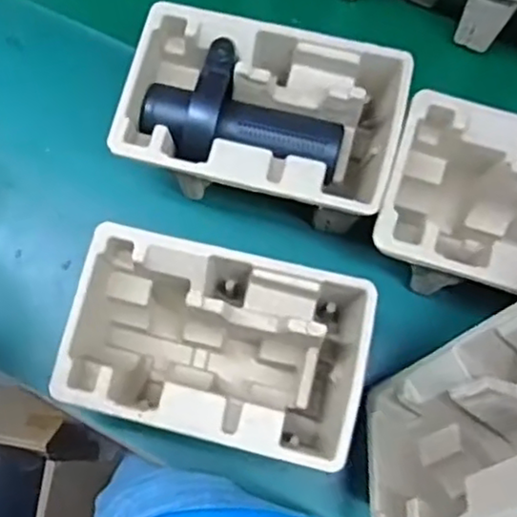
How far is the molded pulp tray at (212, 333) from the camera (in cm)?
56.0
